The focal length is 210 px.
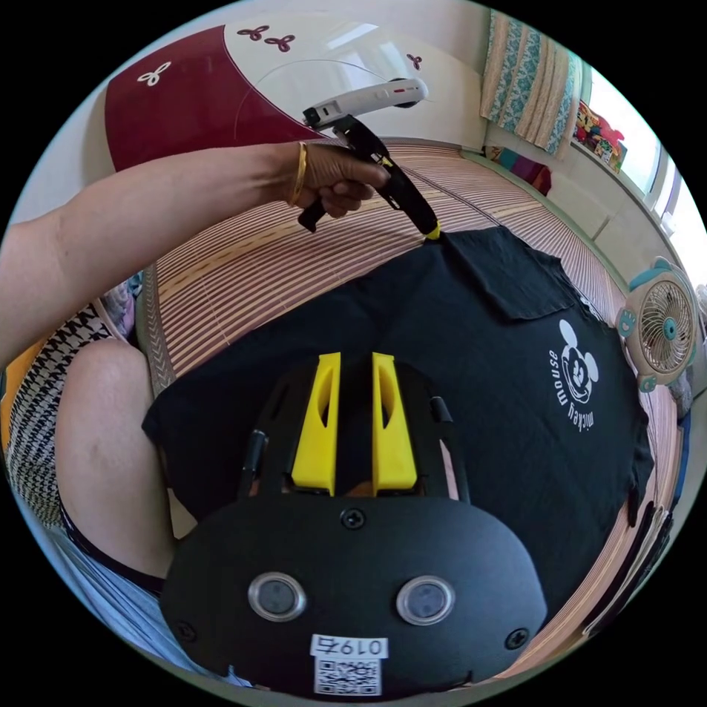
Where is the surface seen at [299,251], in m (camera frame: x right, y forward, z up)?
(-0.105, 0.372, 0.198)

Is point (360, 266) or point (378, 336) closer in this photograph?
point (378, 336)

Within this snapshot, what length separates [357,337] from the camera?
0.972 ft

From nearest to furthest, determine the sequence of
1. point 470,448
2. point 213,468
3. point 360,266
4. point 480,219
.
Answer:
point 213,468 < point 470,448 < point 360,266 < point 480,219

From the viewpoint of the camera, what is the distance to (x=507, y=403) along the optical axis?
264 millimetres

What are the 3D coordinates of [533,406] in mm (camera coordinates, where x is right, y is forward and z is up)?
(298, 262, -86)

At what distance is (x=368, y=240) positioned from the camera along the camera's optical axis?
1.304 feet

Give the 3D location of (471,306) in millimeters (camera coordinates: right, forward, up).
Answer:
(213, 337, 86)

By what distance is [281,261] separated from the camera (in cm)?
35.7

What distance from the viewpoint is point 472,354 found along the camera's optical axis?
0.29 metres

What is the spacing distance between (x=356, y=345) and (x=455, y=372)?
5.87 inches

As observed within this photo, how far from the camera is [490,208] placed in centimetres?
61.1

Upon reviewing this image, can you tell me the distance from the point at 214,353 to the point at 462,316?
39.8cm

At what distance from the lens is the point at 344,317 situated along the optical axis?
12.26 inches

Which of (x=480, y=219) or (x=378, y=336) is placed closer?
(x=378, y=336)

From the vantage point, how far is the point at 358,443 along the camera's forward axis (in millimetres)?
236

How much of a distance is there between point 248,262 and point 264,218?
174 mm

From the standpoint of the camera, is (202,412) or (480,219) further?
(480,219)

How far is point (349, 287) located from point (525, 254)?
0.54 m

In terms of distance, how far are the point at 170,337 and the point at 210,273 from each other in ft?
0.47

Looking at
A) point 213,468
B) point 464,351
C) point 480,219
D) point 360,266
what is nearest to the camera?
point 213,468

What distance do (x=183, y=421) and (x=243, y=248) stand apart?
34.0 centimetres

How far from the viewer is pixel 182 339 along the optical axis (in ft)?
0.84
